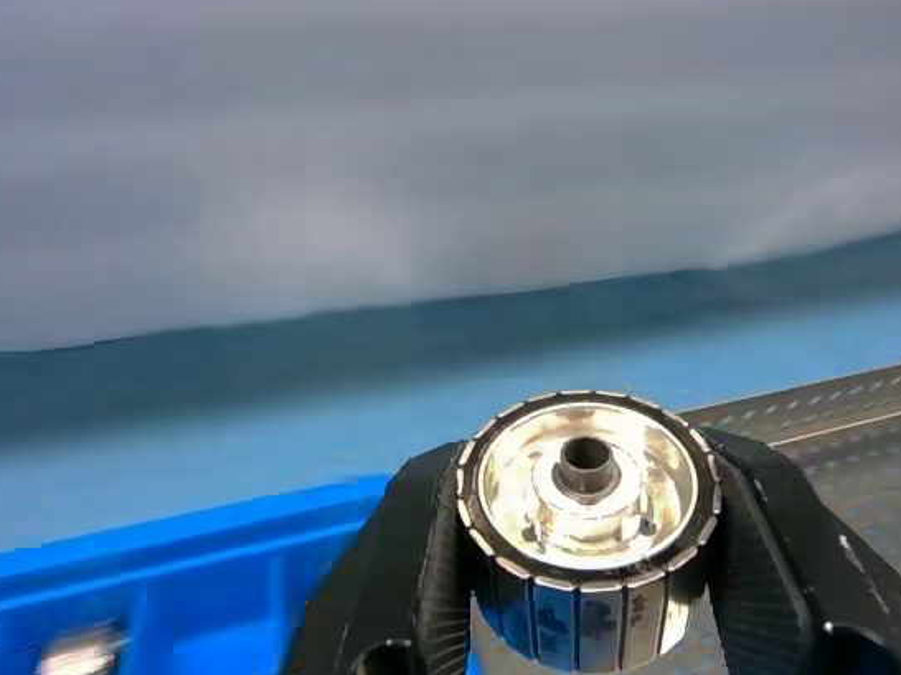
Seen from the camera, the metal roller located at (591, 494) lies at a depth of 3.2 in.
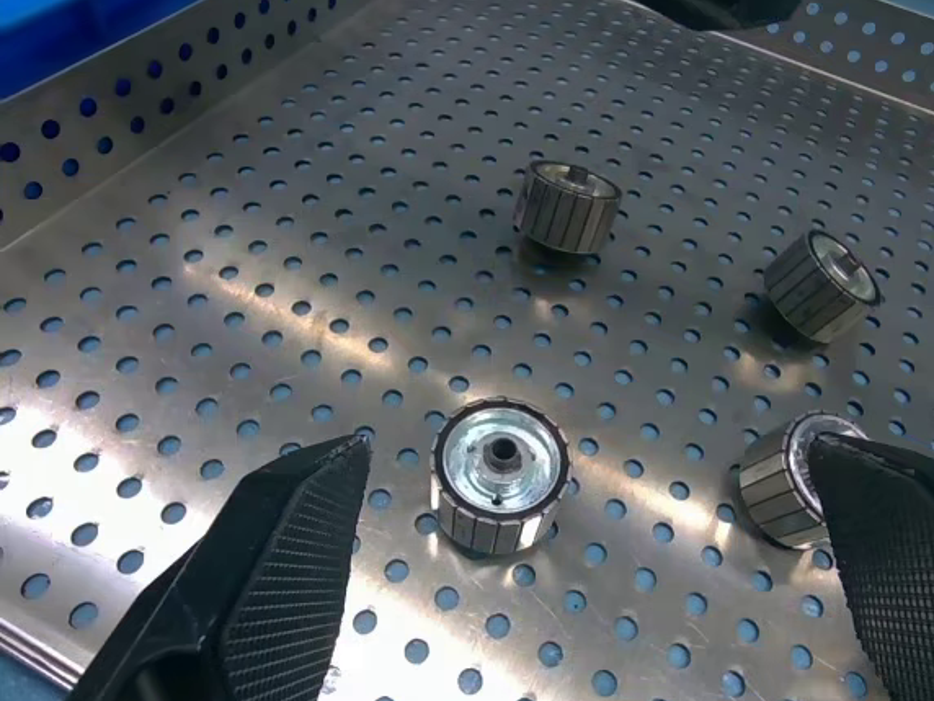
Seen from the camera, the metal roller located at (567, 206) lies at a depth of 9.6 in.
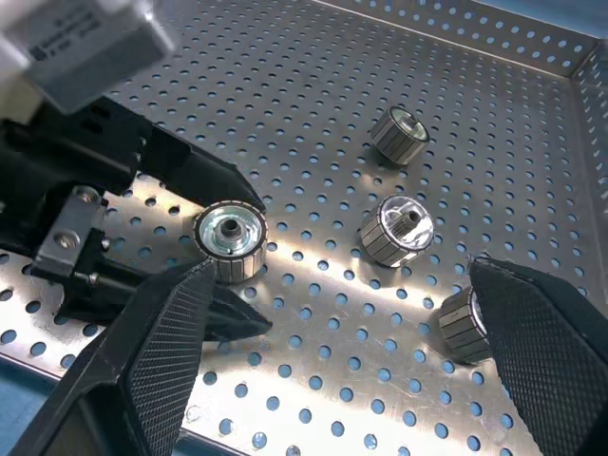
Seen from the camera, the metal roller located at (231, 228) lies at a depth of 7.7 in.
